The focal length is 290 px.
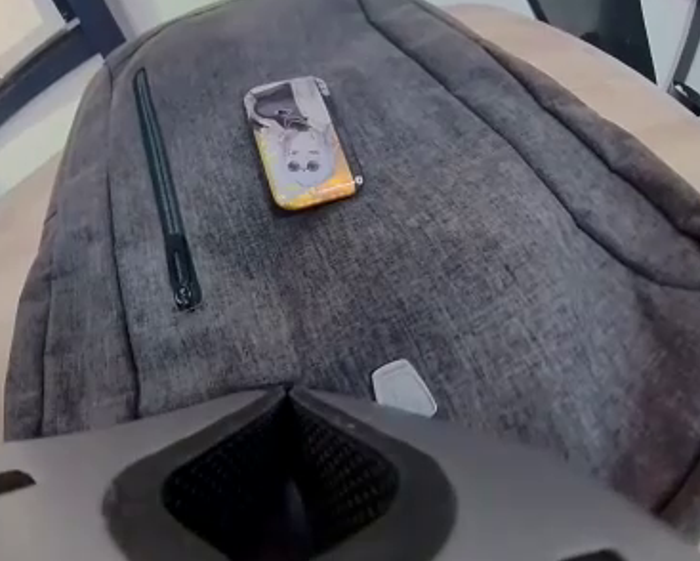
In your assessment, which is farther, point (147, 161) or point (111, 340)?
point (147, 161)

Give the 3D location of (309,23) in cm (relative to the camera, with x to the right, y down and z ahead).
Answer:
(-2.0, -17.6, 15.3)

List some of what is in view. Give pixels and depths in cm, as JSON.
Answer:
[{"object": "closed front-pocket zipper", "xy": [161, 193], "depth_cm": 12.5}, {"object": "keychain tag", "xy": [304, 149], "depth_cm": 12.4}]

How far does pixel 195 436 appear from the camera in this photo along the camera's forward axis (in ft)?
0.206

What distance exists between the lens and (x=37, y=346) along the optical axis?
0.095 meters

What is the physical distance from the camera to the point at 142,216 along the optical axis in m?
0.123

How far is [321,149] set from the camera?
0.126m

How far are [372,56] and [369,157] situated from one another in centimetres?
8.2

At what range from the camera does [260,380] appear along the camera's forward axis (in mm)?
100

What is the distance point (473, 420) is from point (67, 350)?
0.577 feet

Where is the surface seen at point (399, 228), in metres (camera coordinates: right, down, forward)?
(0.020, -0.021, 0.117)

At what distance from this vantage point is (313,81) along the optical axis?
129 mm

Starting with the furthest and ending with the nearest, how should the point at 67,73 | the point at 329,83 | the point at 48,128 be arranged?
the point at 48,128 → the point at 67,73 → the point at 329,83

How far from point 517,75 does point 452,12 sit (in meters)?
0.383

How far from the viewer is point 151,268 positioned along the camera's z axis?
0.117m

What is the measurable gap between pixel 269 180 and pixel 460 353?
10.3 cm

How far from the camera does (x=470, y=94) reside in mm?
140

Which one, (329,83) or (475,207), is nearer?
(475,207)
